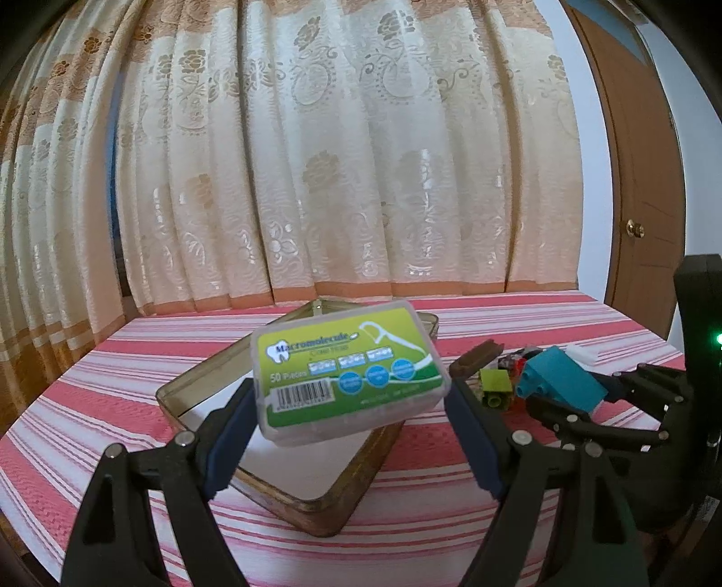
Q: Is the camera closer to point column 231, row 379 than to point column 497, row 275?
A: Yes.
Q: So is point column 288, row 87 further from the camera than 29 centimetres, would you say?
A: Yes.
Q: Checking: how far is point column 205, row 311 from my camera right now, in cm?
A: 56.0
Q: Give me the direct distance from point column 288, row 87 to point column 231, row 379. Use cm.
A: 53.2
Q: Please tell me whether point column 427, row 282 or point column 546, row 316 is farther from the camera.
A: point column 427, row 282
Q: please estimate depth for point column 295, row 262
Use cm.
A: 52.1
